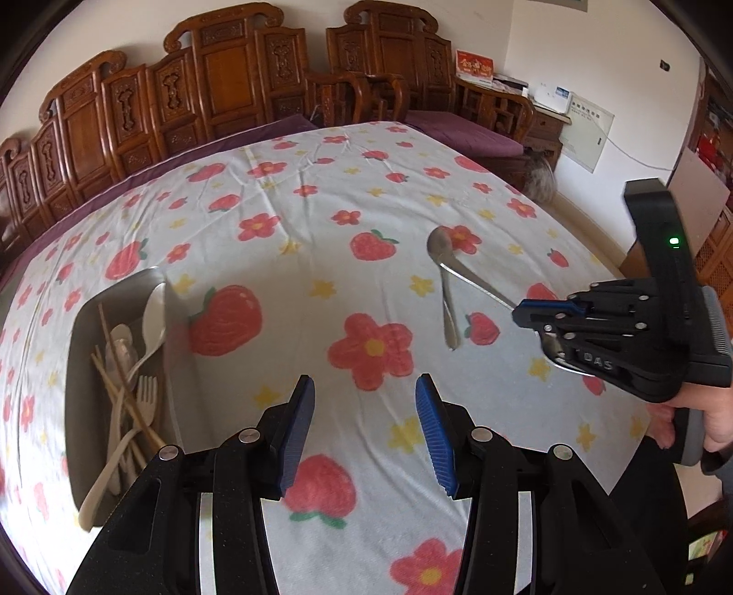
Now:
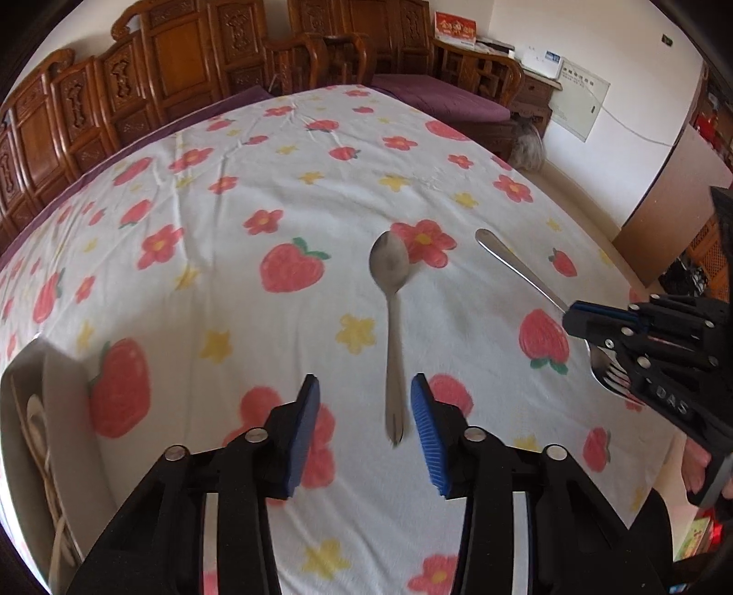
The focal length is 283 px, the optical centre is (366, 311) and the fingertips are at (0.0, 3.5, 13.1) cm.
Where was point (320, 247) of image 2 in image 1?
[391, 236]
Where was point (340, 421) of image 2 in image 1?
[416, 334]
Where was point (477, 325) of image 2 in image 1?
[499, 288]
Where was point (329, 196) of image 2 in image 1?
[392, 205]
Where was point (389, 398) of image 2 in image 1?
[446, 324]
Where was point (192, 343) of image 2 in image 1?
[302, 287]
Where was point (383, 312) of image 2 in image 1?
[438, 275]
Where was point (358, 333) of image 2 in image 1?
[422, 286]
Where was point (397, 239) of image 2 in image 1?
[443, 234]
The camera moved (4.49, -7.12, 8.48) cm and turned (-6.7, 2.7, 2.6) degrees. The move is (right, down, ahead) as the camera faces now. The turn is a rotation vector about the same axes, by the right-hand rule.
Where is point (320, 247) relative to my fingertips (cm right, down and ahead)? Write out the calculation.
Same point in image 1: (391, 236)
Lens distortion: small
Without the rotation = (391, 236) rotated by (6.7, -2.7, -2.6) degrees = (374, 199)
Disparity in x = 374 - 320 = 54 px
Pixels from centre = 374 - 366 = 8 px
Depth = (focal length * move right - pixels from centre * move ahead) / disparity = (283 * 4.49 - 8 * 8.48) / 54 = (1270.67 - 67.84) / 54 = 1202.83 / 54 = 22.3 cm
Right of the camera ≈ -3.7 cm
Down from the camera ≈ -5.2 cm
Offset = (right, down, depth) - fingertips = (-3.7, -5.2, 22.3) - (0.0, 3.5, 13.1) = (-3.7, -8.7, 9.2) cm
Would the fingertips close on that exact spot? no
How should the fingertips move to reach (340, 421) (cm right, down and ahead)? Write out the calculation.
Same point in image 1: (416, 334)
Lens distortion: small
Without the rotation = (416, 334) rotated by (6.7, -2.7, -2.6) degrees = (402, 299)
Disparity in y = 299 - 421 = -122 px
Pixels from centre = 299 - 311 = -12 px
Depth = (focal length * move down - pixels from centre * move ahead) / disparity = (283 * (-7.12) - (-12) * 8.48) / (-122) = (-2014.96 - (-101.76)) / (-122) = -1913.2 / (-122) = 15.7 cm
Right of the camera ≈ -1.5 cm
Down from the camera ≈ 6.5 cm
Offset = (right, down, depth) - fingertips = (-1.5, 6.5, 15.7) - (0.0, 3.5, 13.1) = (-1.5, 3.0, 2.6) cm
Would the fingertips close on that exact spot? no
